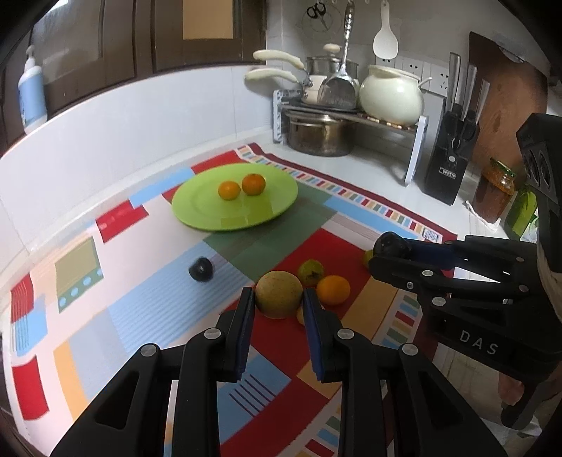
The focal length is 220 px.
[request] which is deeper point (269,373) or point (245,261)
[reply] point (245,261)
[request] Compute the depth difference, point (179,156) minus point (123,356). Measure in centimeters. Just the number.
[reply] 26.7
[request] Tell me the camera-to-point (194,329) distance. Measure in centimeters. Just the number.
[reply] 19.6
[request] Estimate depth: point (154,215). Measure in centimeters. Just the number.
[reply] 34.5
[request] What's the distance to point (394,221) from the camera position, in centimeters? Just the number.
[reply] 32.6
